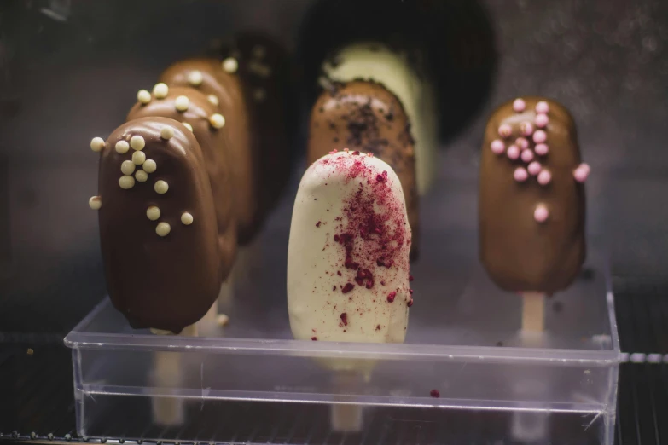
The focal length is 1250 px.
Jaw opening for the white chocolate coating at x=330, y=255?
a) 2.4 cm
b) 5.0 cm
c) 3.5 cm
b
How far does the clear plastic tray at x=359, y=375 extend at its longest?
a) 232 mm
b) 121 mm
a
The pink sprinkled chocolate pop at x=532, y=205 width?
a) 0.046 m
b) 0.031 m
a
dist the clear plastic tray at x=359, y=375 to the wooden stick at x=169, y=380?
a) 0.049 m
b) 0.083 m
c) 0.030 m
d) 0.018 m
b
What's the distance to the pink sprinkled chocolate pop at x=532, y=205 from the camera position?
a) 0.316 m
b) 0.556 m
b
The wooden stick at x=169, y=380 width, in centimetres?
1.3 cm.
